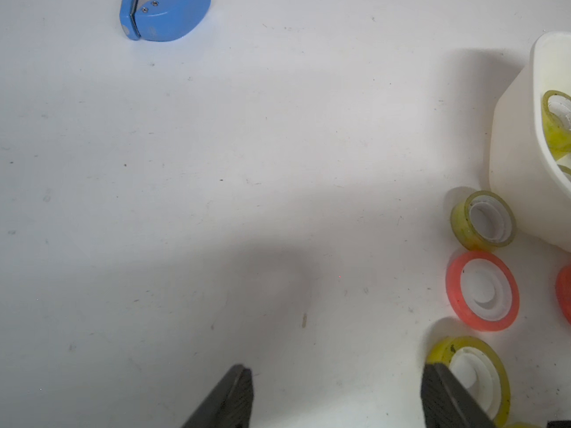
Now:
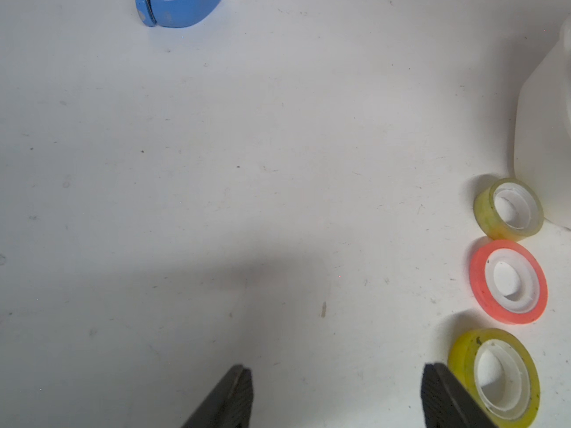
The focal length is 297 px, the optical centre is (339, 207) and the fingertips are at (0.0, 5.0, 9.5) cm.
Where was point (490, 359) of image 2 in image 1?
[464, 365]
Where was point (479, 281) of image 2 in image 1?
[455, 290]
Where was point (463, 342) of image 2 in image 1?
[438, 350]
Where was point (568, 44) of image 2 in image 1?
[537, 65]
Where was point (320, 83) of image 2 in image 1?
[303, 97]
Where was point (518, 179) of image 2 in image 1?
[492, 191]
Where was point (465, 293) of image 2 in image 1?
[441, 302]
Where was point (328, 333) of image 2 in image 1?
[308, 343]
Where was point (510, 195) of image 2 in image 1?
[485, 207]
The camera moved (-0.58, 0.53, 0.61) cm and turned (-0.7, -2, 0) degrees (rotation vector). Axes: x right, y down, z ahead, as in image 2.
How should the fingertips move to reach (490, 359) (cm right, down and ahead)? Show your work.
In image 1: (464, 365)
Lens distortion: small, but non-square pixels can throw off triangulation
Depth by eye ≈ 18.2 cm
Right of the camera ≈ 9.3 cm
Down from the camera ≈ 8.7 cm
From the fingertips = (right, down, depth) - fingertips = (9.3, 8.7, 18.2) - (0.0, 5.0, 9.5) = (9.3, 3.7, 8.7) cm
Between the fingers? no
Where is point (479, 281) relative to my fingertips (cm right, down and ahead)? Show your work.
In image 1: (455, 290)
Lens distortion: small, but non-square pixels can throw off triangulation
Depth by eye ≈ 19.1 cm
Right of the camera ≈ 9.0 cm
Down from the camera ≈ 4.5 cm
From the fingertips = (right, down, depth) - fingertips = (9.0, 4.5, 19.1) - (0.0, 5.0, 9.5) = (9.0, -0.5, 9.6) cm
Between the fingers? no
